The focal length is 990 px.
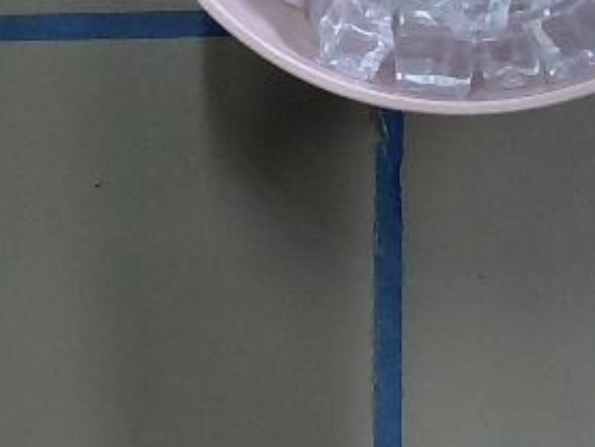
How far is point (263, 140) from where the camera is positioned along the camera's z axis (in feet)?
1.217

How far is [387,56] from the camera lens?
30.6cm

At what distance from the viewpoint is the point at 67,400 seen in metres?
0.380

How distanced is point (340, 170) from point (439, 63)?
0.074 meters

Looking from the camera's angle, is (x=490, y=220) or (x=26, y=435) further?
(x=26, y=435)

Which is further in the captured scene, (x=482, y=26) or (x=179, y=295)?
(x=179, y=295)

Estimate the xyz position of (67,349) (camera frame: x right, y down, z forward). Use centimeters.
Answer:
(-8.7, 4.7, 38.1)

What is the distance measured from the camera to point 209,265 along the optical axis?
1.224 ft

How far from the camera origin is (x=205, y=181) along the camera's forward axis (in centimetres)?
37.4

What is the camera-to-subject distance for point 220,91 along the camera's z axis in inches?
14.74

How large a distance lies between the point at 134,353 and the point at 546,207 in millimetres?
162

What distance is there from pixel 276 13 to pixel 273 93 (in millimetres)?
62

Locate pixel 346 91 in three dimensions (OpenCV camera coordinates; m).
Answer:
(0.013, -0.036, 0.270)

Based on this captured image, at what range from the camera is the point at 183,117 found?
1.235 ft

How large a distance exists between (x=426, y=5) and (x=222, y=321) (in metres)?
0.141

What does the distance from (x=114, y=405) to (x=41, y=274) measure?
5.7 cm

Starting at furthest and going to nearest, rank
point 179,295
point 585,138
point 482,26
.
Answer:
point 179,295, point 585,138, point 482,26

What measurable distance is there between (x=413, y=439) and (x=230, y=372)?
0.071 meters

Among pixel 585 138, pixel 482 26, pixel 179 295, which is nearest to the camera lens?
pixel 482 26

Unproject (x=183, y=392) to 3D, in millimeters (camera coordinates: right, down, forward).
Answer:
(-42, 63, 373)

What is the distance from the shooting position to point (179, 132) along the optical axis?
0.377m

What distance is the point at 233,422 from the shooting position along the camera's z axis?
0.370 m
